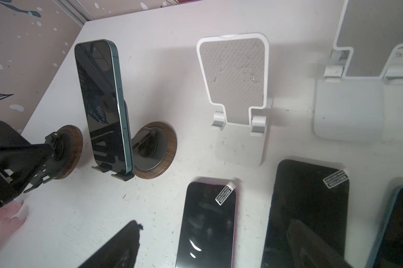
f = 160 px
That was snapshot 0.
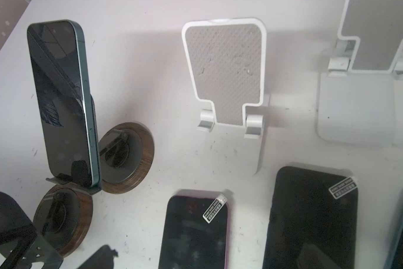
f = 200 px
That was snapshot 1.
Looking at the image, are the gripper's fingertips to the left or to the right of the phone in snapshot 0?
right

